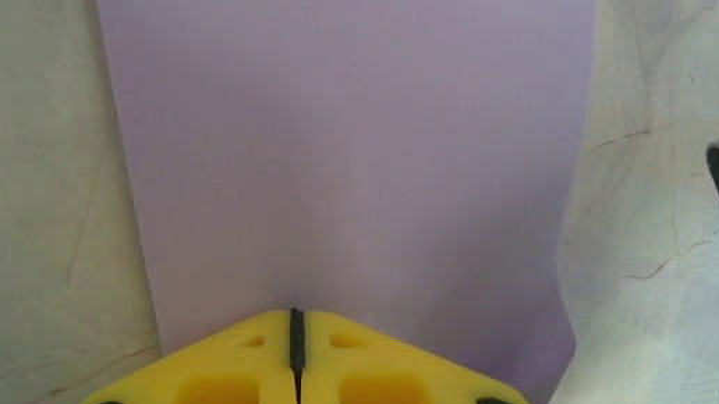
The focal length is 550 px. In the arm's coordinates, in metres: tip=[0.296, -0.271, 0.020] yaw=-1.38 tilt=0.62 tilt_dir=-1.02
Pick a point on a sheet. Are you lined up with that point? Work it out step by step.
Sheet: at (343, 78)
Going straight down, the gripper lands at: (289, 335)
Gap right in the picture ≈ 0.010 m
Gap up in the picture ≈ 0.044 m
Picture right, in the arm's axes = (cos(yaw), sin(yaw)) = (cos(-1.38), sin(-1.38)) = (0.190, -0.982)
Picture up, in the arm's axes = (-sin(yaw), cos(yaw)) = (0.982, 0.190)
Move = gap right · picture right + gap up · picture up = 0.010 · (0.190, -0.982) + 0.044 · (0.982, 0.190) = (0.045, -0.001) m
Target = tip + move = (0.296, -0.271) + (0.045, -0.001) = (0.341, -0.272) m
Distance to move = √(0.045² + (-0.001)²) = 0.045 m
Lined up (within 0.02 m)? 0.045 ≥ 0.02, so no
